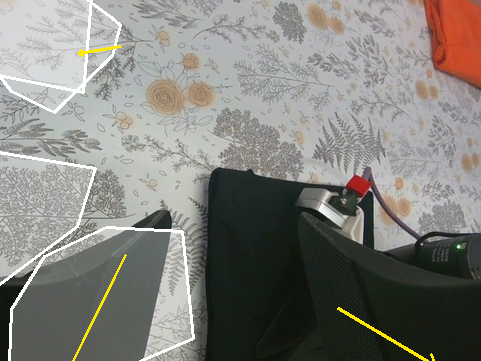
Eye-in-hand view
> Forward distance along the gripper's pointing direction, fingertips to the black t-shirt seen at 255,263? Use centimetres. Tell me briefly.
Still 4.8 cm.
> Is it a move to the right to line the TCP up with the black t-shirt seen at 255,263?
Yep
